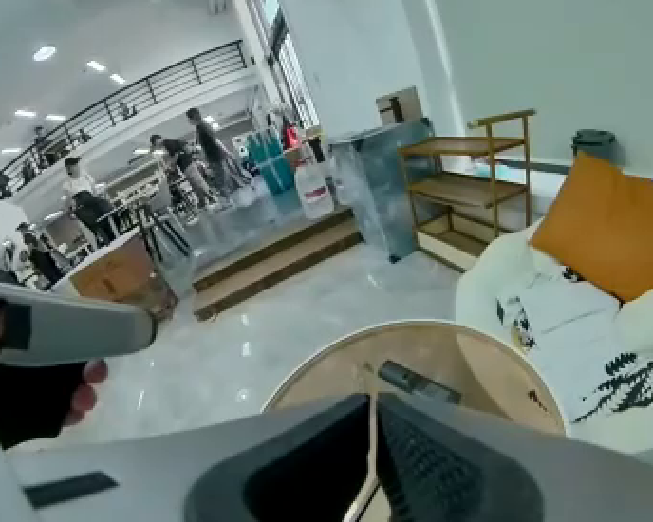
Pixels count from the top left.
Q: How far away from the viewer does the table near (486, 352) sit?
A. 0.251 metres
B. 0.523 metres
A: B
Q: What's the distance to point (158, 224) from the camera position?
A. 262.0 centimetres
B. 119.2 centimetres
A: A
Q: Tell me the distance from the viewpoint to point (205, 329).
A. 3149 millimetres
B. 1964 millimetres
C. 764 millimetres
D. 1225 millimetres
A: B
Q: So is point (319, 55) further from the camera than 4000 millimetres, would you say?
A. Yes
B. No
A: B
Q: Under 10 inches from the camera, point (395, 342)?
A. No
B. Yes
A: A
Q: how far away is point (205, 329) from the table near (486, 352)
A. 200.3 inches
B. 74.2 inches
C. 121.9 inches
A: B
